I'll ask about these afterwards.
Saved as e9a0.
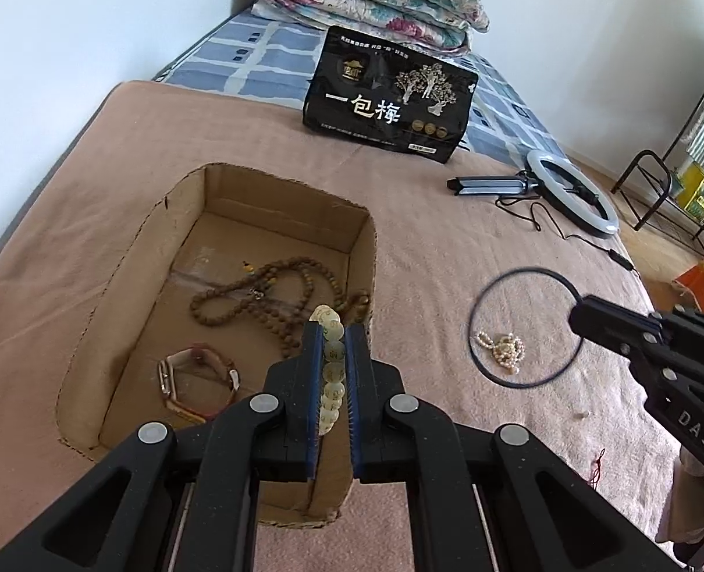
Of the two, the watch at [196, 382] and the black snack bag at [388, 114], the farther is the black snack bag.
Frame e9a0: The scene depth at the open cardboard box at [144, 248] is 24cm.
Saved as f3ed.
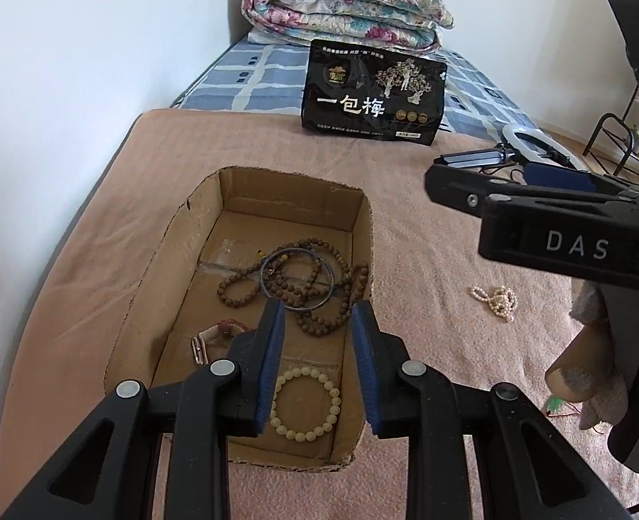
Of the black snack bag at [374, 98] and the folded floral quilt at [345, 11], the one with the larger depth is the folded floral quilt.
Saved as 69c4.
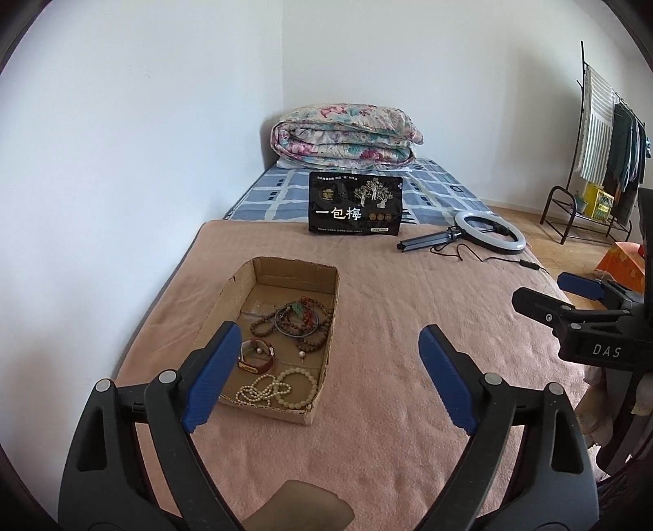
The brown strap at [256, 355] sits 34cm from the camera.
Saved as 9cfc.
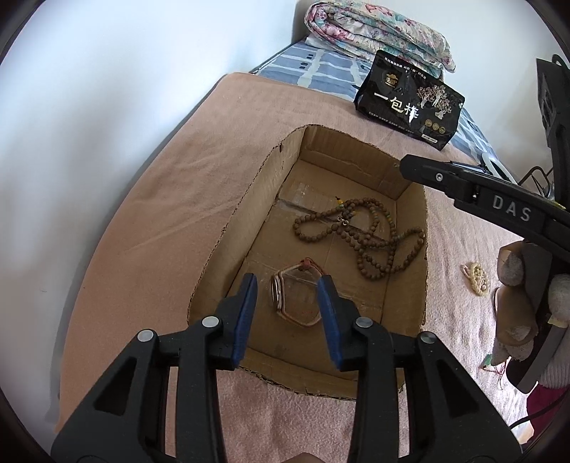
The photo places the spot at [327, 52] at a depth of 72cm.
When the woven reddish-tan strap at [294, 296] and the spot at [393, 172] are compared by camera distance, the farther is the spot at [393, 172].
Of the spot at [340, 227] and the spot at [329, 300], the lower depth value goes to the spot at [329, 300].
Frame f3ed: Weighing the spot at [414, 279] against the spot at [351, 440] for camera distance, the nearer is the spot at [351, 440].
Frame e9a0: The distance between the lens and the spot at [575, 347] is 38cm.
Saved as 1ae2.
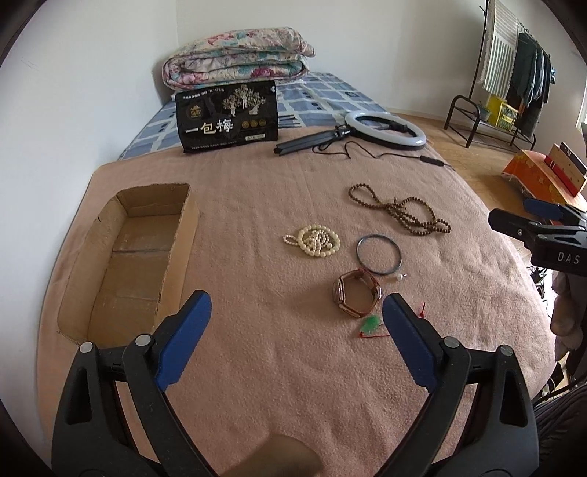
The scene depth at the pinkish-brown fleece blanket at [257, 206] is 37cm.
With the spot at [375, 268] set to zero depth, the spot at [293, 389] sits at -10cm.
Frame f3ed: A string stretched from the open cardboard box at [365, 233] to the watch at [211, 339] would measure 17cm.
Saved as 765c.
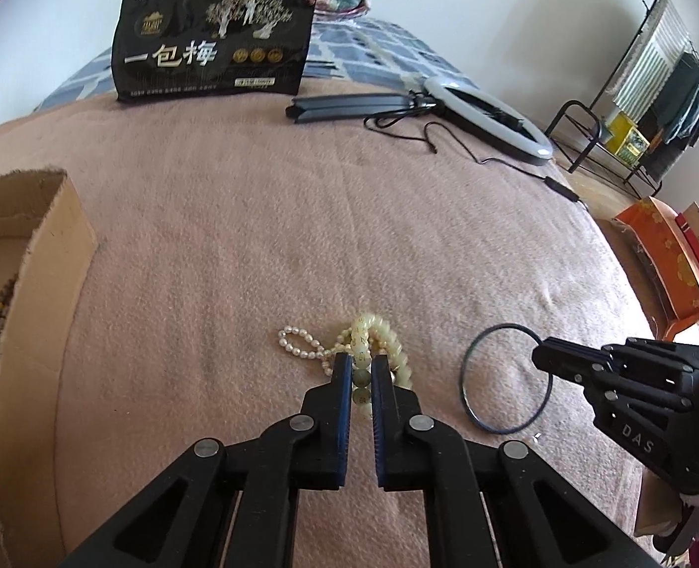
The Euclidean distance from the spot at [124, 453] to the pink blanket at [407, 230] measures 24cm.
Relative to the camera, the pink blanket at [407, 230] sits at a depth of 23cm.
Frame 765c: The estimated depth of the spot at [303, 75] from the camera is 39cm.
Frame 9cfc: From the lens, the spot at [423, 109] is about 35cm away.
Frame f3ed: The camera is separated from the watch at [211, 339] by 25cm.
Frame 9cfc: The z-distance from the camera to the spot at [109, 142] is 19cm.
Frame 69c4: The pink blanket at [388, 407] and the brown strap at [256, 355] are 20cm apart.
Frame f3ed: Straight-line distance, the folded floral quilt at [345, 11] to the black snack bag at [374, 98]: 67cm.
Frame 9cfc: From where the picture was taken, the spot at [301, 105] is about 38cm away.
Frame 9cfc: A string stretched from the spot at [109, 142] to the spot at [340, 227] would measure 30cm.
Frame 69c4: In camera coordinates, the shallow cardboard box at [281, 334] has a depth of 38cm.
